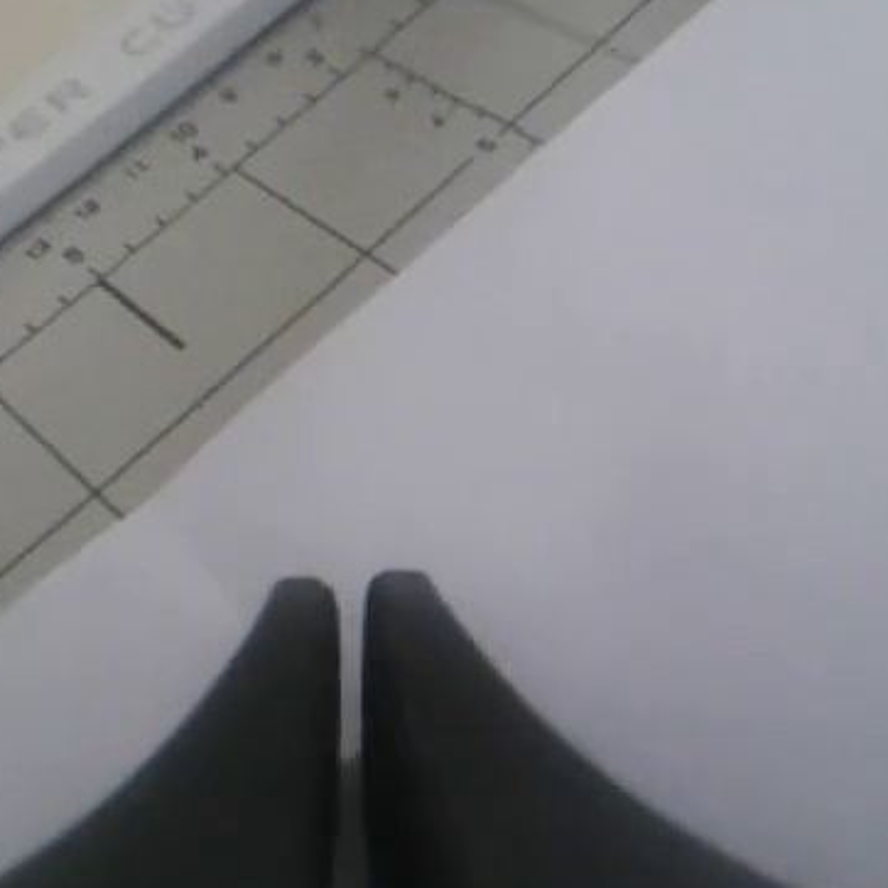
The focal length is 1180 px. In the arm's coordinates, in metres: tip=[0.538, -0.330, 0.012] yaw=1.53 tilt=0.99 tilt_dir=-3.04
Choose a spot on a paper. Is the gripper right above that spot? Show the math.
Paper: pixel (746, 344)
Spot straight below the gripper: (354, 706)
Gap right in the image ≈ 0.049 m
Gap up in the image ≈ 0.041 m
Image right, in the arm's axes = (cos(yaw), sin(yaw)) = (cos(1.53), sin(1.53)) = (0.041, 0.999)
Image up, in the arm's axes = (-sin(yaw), cos(yaw)) = (-0.999, 0.041)
Move = gap right · image right + gap up · image up = 0.049 · (0.041, 0.999) + 0.041 · (-0.999, 0.041) = (-0.039, 0.051) m
Goal = tip + move = (0.538, -0.330) + (-0.039, 0.051) = (0.499, -0.279) m
Distance to move = √((-0.039)² + 0.051²) = 0.064 m
Lined up (within 0.02 m)? 0.064 ≥ 0.02, so no
